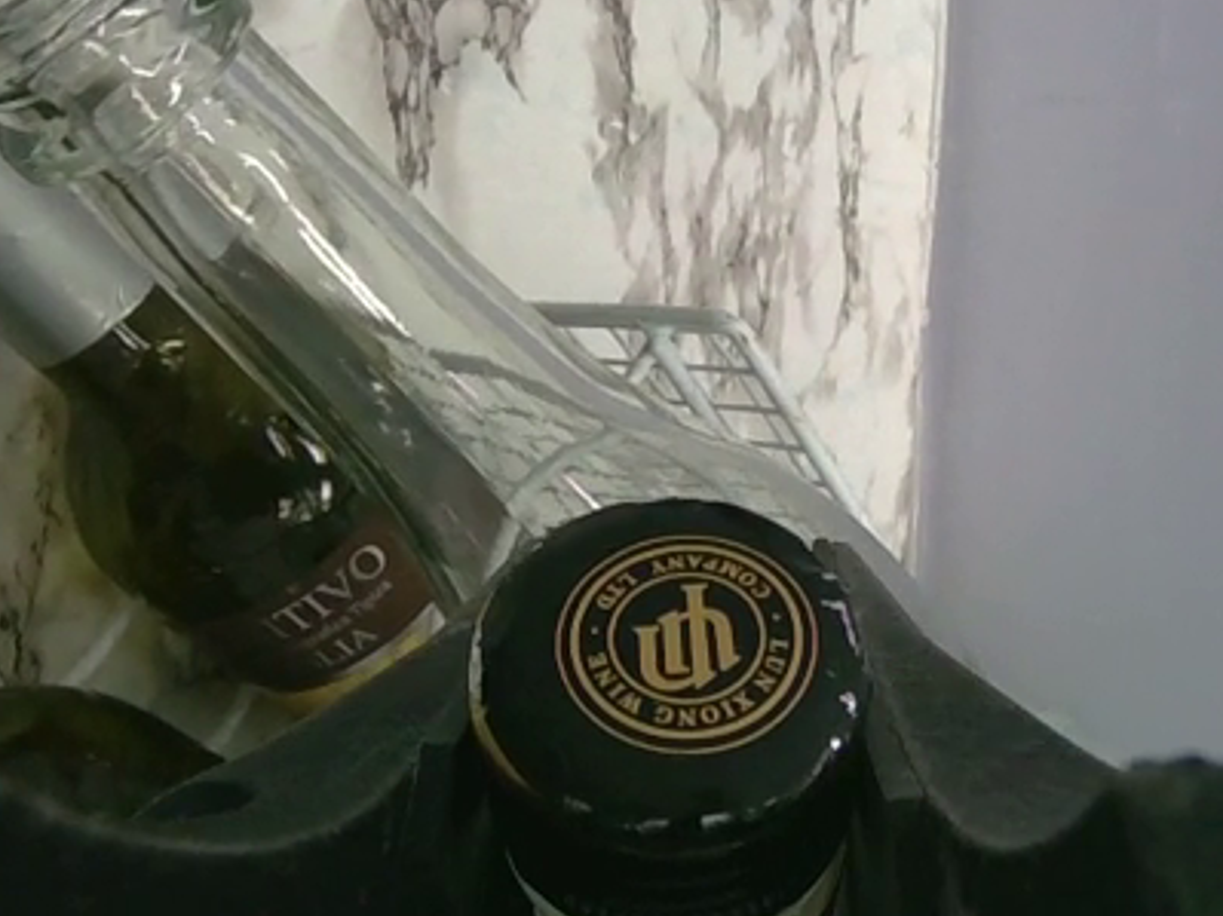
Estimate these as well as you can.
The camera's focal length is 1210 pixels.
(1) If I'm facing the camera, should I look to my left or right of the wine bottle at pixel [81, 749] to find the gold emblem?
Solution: left
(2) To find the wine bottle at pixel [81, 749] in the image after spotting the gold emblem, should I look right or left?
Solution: left
